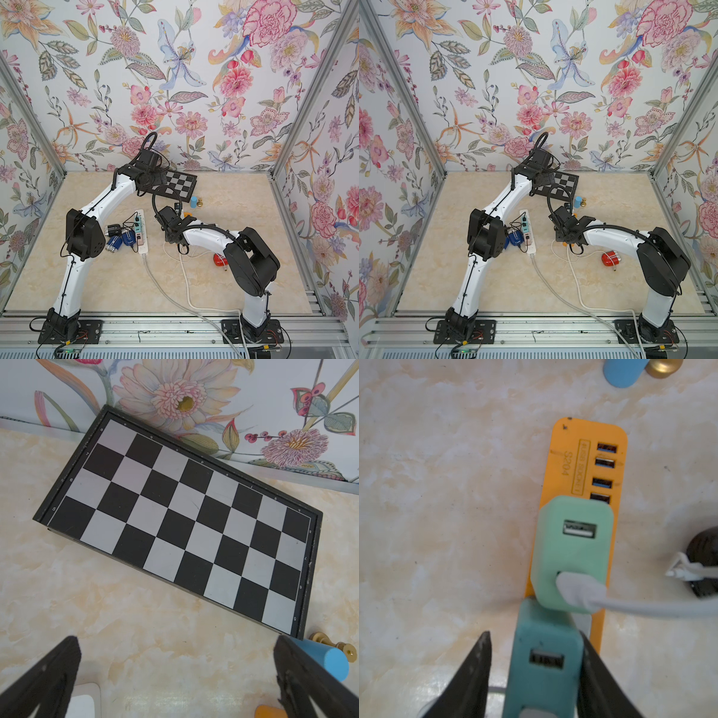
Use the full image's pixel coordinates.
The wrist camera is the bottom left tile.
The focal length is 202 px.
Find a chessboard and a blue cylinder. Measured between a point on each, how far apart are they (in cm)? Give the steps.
Chessboard: pixel (188, 521), depth: about 23.6 cm
Blue cylinder: pixel (334, 661), depth: about 20.6 cm
Difference across the image: about 20.1 cm
Depth difference = 23.6 - 20.6 = 3.0 cm
Straight-line distance = sqrt(difference across the image^2 + depth difference^2) = sqrt(20.1^2 + 3.0^2) = 20.3 cm
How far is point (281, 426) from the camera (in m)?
0.265
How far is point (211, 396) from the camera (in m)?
0.234
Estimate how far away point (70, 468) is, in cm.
22.6
